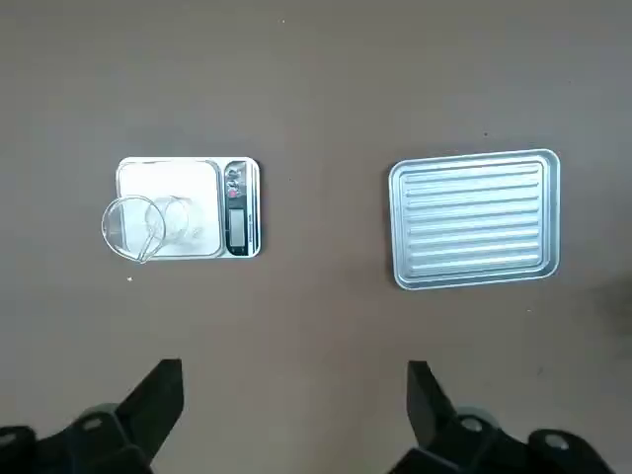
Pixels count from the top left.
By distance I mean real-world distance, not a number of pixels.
The distance separating the spot at (361, 296) and the spot at (218, 108) is roughly 0.36 metres.
Looking through the camera, the spot at (256, 301) is about 0.60 metres away.
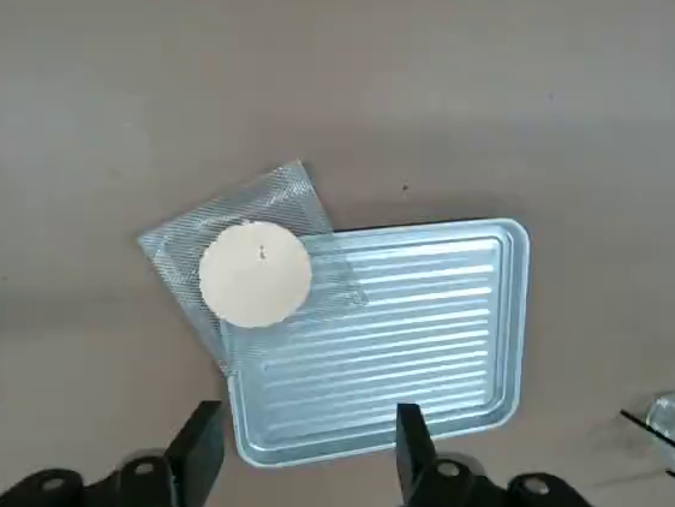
The distance separating the spot at (121, 494) and the spot at (209, 73) is roughly 0.29 metres.
Looking through the camera, the spot at (143, 415) is about 0.37 metres away.
